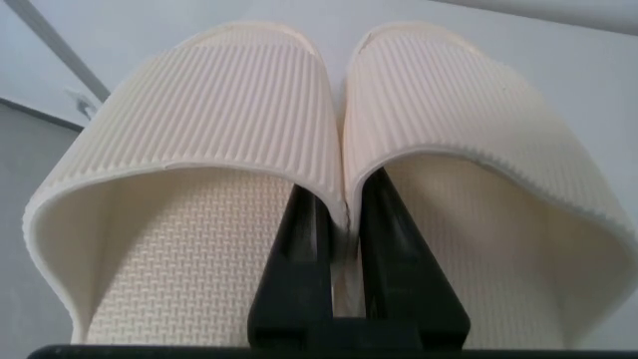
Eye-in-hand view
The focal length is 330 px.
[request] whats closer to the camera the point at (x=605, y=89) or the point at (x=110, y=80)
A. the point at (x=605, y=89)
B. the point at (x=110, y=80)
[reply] A. the point at (x=605, y=89)
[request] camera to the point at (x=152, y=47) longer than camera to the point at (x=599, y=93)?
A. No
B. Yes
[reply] B. Yes
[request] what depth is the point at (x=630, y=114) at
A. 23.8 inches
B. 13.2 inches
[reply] B. 13.2 inches
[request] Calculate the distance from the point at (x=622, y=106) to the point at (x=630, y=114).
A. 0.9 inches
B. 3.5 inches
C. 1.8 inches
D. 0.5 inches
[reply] D. 0.5 inches
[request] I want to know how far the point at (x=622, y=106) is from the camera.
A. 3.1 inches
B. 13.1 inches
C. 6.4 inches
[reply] B. 13.1 inches
